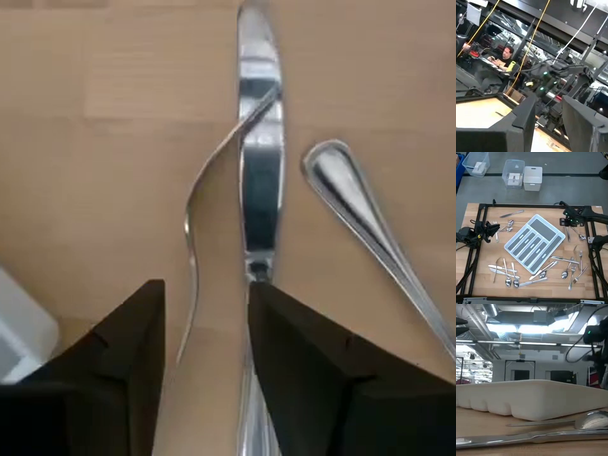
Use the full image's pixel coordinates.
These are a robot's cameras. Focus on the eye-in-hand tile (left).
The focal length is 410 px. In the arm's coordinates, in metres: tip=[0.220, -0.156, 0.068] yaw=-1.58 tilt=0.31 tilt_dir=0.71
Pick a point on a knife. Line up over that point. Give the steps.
Knife: at (258, 141)
Going straight down, the gripper lands at: (231, 248)
Offset right in the image ≈ 0.011 m
Offset up in the image ≈ 0.047 m
Image right, in the arm's axes = (cos(yaw), sin(yaw)) = (cos(-1.58), sin(-1.58)) = (-0.009, -1.000)
Image up, in the arm's axes = (-sin(yaw), cos(yaw)) = (1.000, -0.009)
Move = offset right × image right + offset up × image up = 0.011 × (-0.009, -1.000) + 0.047 × (1.000, -0.009) = (0.047, -0.011) m
Target = tip + move = (0.220, -0.156) + (0.047, -0.011) = (0.267, -0.167) m
Distance to move = √(0.047² + (-0.011)²) = 0.048 m
Lined up already (within 0.02 m)? 0.048 ≥ 0.02, so no
